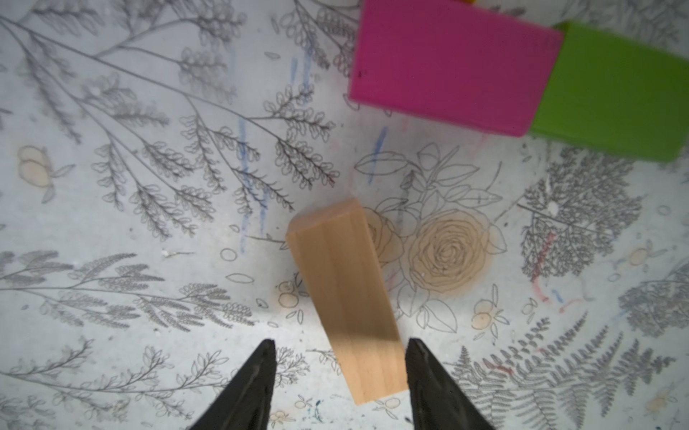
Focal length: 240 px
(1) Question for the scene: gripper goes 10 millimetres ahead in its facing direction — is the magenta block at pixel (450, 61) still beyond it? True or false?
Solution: true
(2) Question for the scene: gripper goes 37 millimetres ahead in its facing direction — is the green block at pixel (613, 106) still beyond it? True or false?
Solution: false
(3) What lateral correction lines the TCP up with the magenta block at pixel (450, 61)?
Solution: 1.3 inches to the right.
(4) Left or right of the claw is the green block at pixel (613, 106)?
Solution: That's right.
